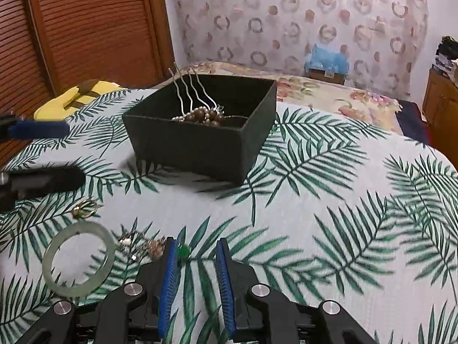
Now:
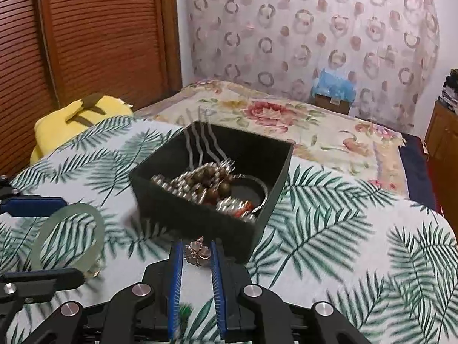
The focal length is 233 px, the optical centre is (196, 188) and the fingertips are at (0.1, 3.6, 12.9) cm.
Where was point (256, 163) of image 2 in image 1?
[242, 103]
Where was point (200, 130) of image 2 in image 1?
[188, 80]
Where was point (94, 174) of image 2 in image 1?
[92, 136]
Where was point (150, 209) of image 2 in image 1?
[145, 146]
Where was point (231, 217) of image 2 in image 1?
[218, 128]
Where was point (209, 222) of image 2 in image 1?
[199, 143]
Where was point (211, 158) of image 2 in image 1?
[201, 104]
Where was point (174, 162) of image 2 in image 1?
[166, 108]
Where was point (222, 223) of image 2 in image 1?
[211, 139]
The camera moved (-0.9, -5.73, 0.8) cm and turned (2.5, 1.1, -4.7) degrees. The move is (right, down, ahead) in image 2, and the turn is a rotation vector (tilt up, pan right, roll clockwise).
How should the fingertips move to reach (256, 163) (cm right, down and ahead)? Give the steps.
Match in image 1: (242, 103)
Lens distortion: too large to triangulate
Depth by eye ≈ 26.8 cm
Right of the camera ≈ 7.1 cm
Down from the camera ≈ -2.9 cm
From the fingertips = (right, down, depth) - fingertips = (7.1, -2.9, 26.8) - (0.1, 3.6, 12.9) = (7.0, -6.5, 13.9) cm
Would the fingertips close on that exact spot? no
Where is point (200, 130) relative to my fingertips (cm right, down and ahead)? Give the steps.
Match in image 1: (188, 80)
Lens distortion: too large to triangulate
Depth by eye ≈ 28.0 cm
Right of the camera = (x - centre x) × depth / focal length = (200 - 196) × 28.0 / 233 = 0.5 cm
Down from the camera = (y - centre y) × depth / focal length = (130 - 188) × 28.0 / 233 = -7.0 cm
From the fingertips = (right, down, depth) - fingertips = (0.5, -7.0, 28.0) - (0.1, 3.6, 12.9) = (0.4, -10.6, 15.1) cm
Would the fingertips close on that exact spot? no
